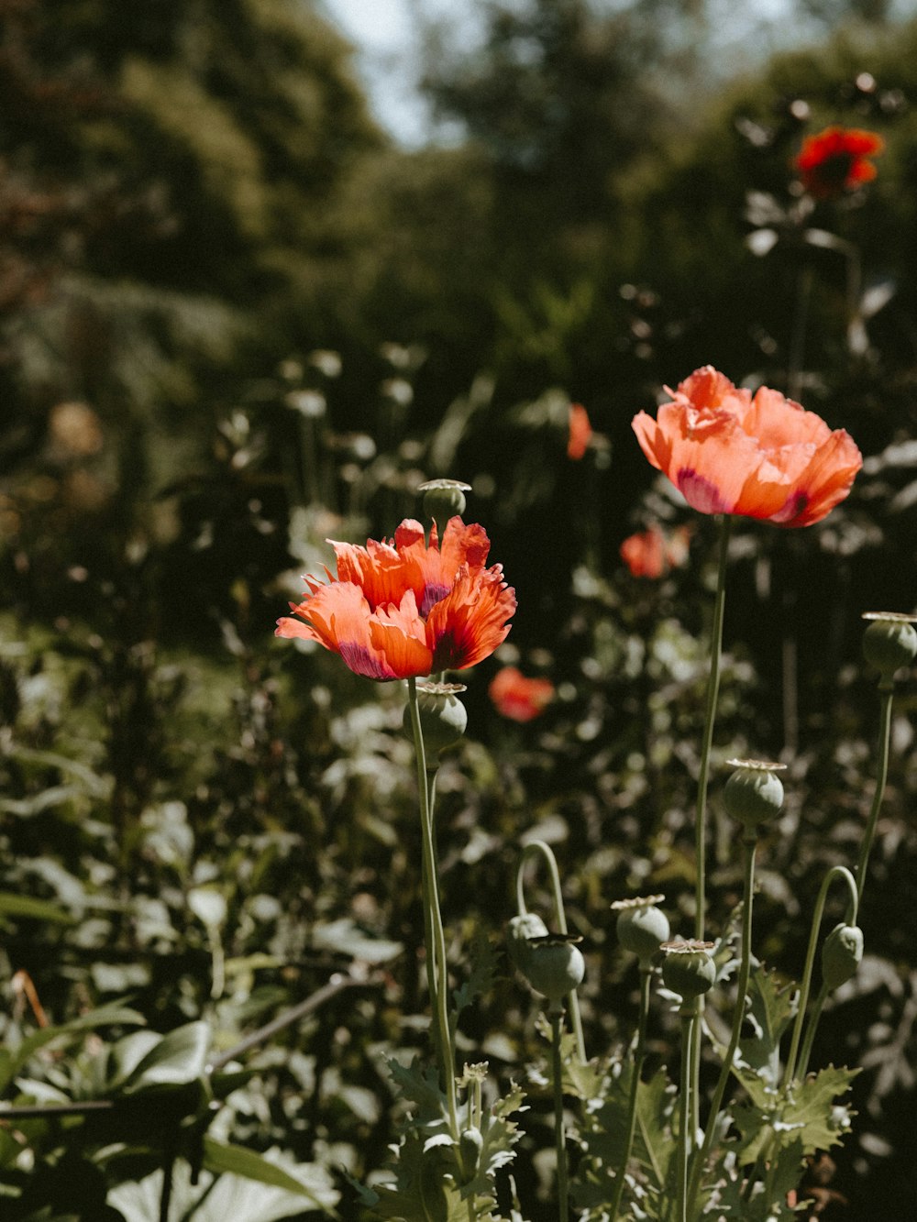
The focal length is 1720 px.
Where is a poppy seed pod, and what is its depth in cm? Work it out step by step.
Pixel: (754, 792)
Edge pixels: (750, 830), (758, 760)
Apparent span = sqrt((758 - 750)^2 + (830 - 760)^2) = 70 px
True span: about 2.7 cm
Distance = focal length * true span / apparent span = 1720 * 2.7 / 70 = 66.3 cm
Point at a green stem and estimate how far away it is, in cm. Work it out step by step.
Pixel: (433, 923)
Edge pixels: (411, 681), (455, 1139)
Apparent span = sqrt((455 - 411)^2 + (1139 - 681)^2) = 460 px
True span: about 17.7 cm
Distance = focal length * true span / apparent span = 1720 * 17.7 / 460 = 66.2 cm
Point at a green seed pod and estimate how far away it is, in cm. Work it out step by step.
Pixel: (438, 719)
Edge pixels: (432, 769), (442, 683)
Apparent span = sqrt((442 - 432)^2 + (769 - 683)^2) = 87 px
True span: about 3.3 cm
Distance = focal length * true span / apparent span = 1720 * 3.3 / 87 = 65.2 cm
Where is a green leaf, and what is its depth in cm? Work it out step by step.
Pixel: (259, 1171)
Edge pixels: (204, 1147), (336, 1215)
Apparent span = sqrt((336 - 204)^2 + (1215 - 1147)^2) = 148 px
True span: about 7.3 cm
Distance = focal length * true span / apparent span = 1720 * 7.3 / 148 = 84.8 cm
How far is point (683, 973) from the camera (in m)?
0.636
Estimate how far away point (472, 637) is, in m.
0.654
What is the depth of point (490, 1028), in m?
0.978
